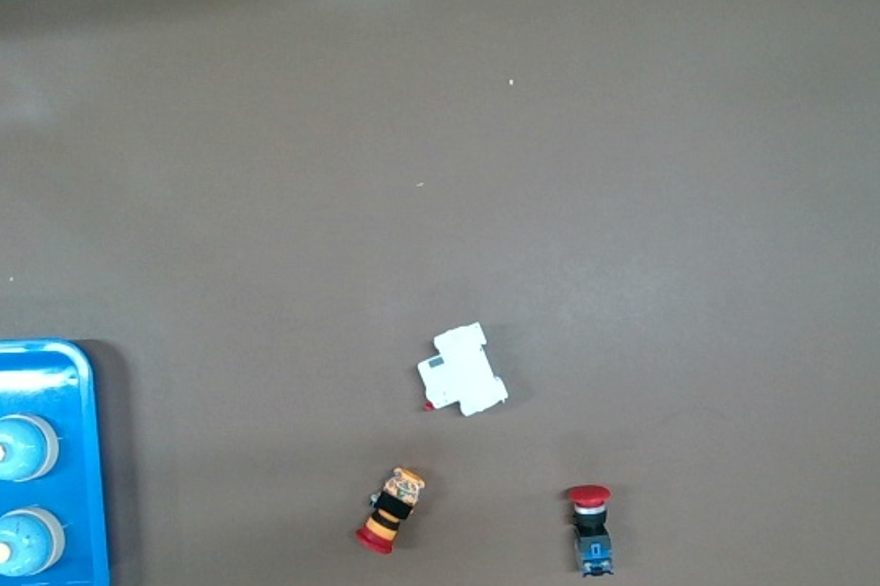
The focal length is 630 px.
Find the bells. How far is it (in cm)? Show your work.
Position in the image: (18, 448)
Edges: (17, 415), (17, 482)
Size in the image = 482 − 415 = 67 px
True size ≈ 6.2 cm
Depth = focal length × true size / size in the image = 630 × 6.2 / 67 = 58.3 cm
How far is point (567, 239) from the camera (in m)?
0.594
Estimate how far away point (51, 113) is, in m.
0.593
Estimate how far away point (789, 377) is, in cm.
59.9
